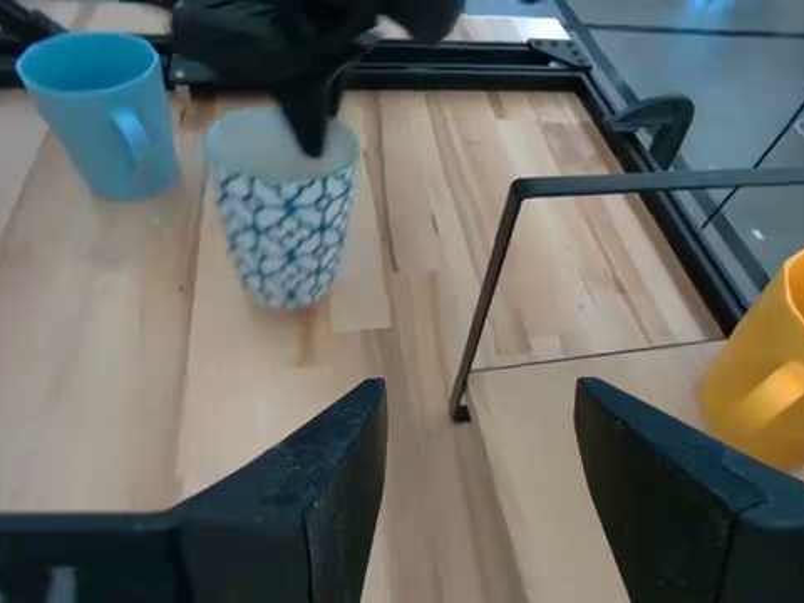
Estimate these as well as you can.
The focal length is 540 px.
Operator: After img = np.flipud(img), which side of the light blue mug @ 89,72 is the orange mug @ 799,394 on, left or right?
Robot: right
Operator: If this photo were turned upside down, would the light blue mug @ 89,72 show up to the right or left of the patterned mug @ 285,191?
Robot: right
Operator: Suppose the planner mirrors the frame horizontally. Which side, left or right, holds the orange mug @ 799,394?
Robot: left
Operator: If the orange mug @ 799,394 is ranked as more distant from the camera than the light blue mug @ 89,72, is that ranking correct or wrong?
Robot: wrong
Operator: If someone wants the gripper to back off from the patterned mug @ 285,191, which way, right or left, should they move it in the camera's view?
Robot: right
